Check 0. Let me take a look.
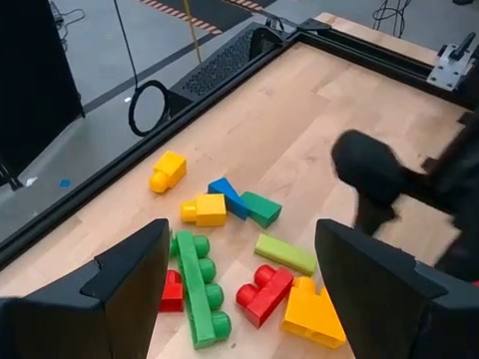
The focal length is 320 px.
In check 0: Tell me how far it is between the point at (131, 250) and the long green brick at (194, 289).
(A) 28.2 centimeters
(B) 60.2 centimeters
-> A
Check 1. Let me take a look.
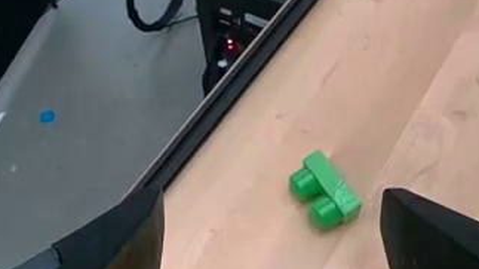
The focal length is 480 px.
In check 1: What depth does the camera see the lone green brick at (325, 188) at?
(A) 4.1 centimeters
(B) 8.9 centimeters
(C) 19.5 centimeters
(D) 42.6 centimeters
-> D
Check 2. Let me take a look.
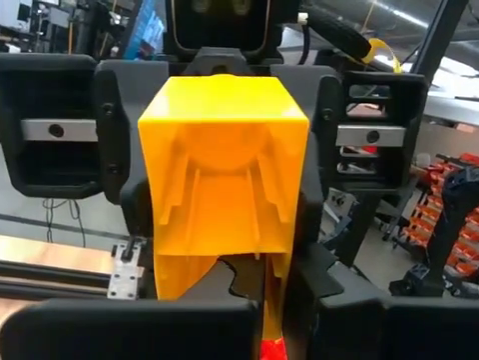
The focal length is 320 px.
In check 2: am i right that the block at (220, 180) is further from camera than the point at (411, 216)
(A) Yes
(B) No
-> B
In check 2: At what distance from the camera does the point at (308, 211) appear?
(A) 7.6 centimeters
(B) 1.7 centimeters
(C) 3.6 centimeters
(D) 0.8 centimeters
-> A
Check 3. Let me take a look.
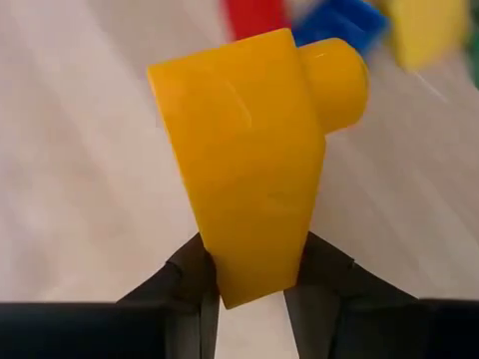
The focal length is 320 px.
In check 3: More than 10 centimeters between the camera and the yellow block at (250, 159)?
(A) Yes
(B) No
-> B
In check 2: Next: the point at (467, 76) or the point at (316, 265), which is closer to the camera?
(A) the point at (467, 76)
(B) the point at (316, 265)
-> B
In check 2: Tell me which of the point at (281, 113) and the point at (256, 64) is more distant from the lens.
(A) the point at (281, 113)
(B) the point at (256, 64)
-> B
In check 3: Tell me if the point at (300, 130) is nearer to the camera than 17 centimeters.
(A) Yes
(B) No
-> A
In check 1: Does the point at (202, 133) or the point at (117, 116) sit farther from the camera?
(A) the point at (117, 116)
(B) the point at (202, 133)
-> A
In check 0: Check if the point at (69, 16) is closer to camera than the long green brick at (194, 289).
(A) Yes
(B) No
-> B
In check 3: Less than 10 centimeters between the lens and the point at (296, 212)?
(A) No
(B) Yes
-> B
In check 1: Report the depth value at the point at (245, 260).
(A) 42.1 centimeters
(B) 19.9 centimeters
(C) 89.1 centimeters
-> A
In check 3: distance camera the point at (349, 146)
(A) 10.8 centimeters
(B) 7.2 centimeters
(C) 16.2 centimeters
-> C
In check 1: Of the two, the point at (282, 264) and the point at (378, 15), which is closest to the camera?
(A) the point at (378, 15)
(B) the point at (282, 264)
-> B
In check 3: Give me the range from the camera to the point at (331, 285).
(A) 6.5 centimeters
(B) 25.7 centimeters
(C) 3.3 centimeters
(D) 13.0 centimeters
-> A
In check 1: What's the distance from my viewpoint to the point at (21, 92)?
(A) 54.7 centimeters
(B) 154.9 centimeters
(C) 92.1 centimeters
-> B
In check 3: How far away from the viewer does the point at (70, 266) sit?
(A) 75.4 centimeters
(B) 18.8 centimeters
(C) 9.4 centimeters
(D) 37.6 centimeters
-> B
